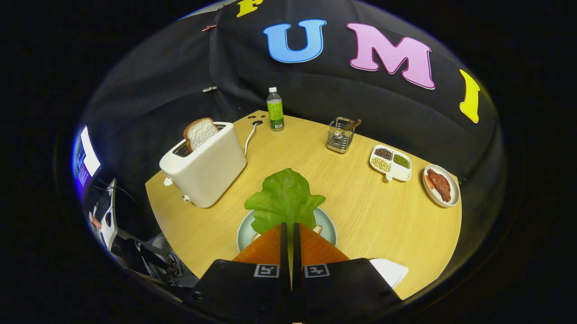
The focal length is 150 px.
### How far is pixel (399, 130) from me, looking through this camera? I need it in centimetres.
approximately 48.1 centimetres

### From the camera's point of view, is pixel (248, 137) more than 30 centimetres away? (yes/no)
yes

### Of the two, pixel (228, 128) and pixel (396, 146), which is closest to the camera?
pixel (228, 128)

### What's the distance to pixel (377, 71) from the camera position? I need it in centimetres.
approximately 36.3 centimetres

